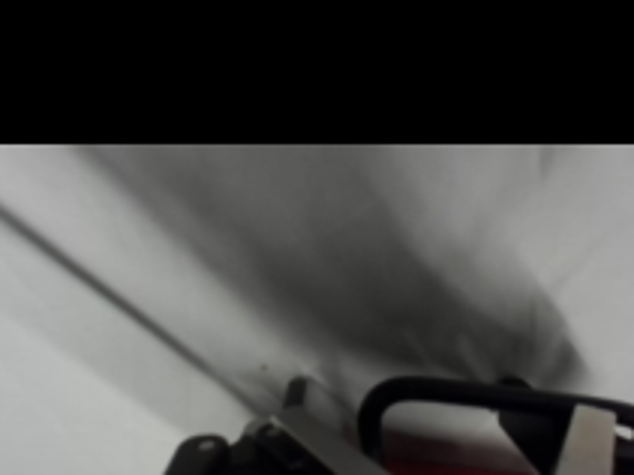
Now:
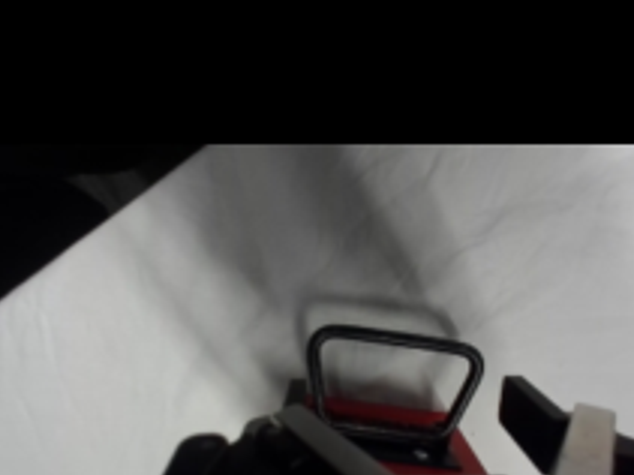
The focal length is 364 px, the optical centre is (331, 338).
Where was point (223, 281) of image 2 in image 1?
out of view
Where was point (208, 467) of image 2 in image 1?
on the gripper
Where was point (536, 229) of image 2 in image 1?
out of view
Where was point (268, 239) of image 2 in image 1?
out of view
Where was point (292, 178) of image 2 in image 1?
out of view
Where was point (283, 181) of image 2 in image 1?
out of view
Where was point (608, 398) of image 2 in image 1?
out of view
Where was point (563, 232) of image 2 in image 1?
out of view
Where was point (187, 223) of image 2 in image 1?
out of view
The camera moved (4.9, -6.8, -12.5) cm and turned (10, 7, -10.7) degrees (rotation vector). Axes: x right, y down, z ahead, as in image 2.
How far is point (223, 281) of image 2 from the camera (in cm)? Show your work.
In image 1: out of view, so can't triangulate
Depth: about 22.8 cm
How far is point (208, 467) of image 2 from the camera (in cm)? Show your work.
In image 1: it moves with the camera, so can't triangulate
Depth: about 9.1 cm
